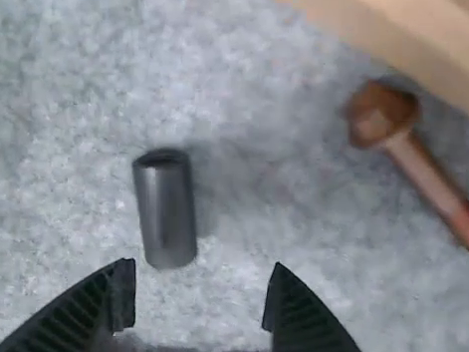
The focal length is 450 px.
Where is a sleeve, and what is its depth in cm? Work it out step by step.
Location: (165, 209)
Endpoints: (160, 149), (170, 268)
Size in the image = √((170 − 160)² + (268 − 149)²) = 119 px
Physical size ≈ 3.8 cm
Distance = focal length × physical size ÷ size in the image = 450 × 3.8 ÷ 119 = 14.4 cm
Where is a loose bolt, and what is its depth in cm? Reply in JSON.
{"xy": [417, 166], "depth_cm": 13.4}
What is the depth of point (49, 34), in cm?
12.9
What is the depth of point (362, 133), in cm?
12.7
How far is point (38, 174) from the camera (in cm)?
14.6
